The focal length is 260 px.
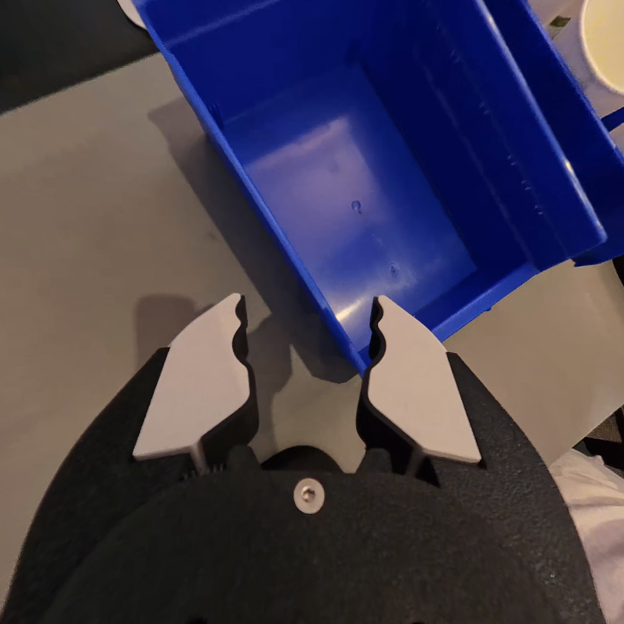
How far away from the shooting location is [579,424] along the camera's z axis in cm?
31.1

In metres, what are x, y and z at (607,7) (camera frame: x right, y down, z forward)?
(0.242, -0.249, 0.214)

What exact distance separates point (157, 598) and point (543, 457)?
412 millimetres

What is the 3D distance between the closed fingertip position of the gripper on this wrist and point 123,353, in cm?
19.5

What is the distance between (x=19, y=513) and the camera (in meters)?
0.218

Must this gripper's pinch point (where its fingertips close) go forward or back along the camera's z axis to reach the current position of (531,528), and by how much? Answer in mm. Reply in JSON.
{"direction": "back", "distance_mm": 95}

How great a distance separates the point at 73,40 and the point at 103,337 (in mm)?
267

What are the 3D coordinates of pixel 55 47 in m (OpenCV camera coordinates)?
(-0.226, -0.233, 0.231)

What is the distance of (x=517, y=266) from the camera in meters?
0.255

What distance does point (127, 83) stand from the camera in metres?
0.240

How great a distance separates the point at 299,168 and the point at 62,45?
0.753 feet

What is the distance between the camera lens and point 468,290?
0.265 metres

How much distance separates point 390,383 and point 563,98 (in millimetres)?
320

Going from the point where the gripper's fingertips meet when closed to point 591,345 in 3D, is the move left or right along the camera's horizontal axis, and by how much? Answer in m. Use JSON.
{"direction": "right", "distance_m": 0.338}

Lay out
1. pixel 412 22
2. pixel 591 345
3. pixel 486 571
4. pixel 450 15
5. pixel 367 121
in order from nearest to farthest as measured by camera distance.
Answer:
1. pixel 486 571
2. pixel 450 15
3. pixel 412 22
4. pixel 367 121
5. pixel 591 345

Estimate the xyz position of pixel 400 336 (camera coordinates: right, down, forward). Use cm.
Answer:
(3.3, 0.9, 9.8)

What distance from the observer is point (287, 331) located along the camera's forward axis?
259mm

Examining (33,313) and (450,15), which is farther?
(33,313)

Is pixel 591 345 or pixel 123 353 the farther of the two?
pixel 591 345

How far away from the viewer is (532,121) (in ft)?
0.628

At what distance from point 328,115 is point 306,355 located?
0.806ft

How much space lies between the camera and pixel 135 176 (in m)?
0.239

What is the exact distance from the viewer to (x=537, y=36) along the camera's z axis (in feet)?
0.725

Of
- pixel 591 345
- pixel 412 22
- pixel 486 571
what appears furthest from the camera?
pixel 591 345

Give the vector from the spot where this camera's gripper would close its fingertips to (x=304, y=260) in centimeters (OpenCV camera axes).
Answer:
(-0.7, -4.4, 11.8)

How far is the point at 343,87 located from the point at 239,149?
129mm

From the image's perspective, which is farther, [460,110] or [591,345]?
[591,345]
